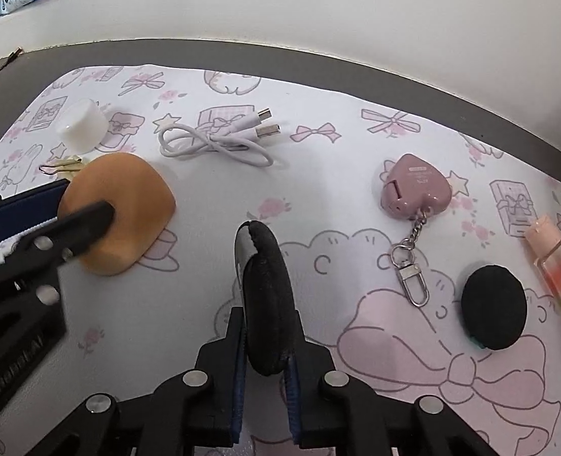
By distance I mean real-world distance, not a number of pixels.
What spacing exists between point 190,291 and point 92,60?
12.19 inches

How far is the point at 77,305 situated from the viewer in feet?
0.462

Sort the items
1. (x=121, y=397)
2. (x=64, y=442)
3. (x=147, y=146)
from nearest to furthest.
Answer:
(x=64, y=442) < (x=121, y=397) < (x=147, y=146)

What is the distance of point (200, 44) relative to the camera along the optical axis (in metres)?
0.264

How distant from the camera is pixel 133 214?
14.3 centimetres

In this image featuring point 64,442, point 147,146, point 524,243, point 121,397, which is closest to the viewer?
point 64,442

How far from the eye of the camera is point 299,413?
68mm

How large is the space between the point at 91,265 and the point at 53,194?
4.3 cm

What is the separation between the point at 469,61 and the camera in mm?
207

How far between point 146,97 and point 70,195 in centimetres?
12.8

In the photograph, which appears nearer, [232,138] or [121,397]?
[121,397]

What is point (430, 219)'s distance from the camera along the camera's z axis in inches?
6.26

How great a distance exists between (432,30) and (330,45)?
9.5 centimetres

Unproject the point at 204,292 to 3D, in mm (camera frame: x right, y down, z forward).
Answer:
(-36, 30, 144)

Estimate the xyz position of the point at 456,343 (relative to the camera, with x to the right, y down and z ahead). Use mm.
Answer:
(85, 53, 126)

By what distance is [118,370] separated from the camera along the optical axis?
124mm

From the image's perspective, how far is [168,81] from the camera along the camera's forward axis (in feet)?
0.760

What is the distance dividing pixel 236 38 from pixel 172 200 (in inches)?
8.16

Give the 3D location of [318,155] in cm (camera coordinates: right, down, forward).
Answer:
(2.3, -4.3, 18.3)

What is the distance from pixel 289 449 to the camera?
108 mm

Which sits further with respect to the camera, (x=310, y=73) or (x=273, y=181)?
(x=310, y=73)

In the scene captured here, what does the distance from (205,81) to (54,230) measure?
0.171 m

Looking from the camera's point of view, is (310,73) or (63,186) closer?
(63,186)
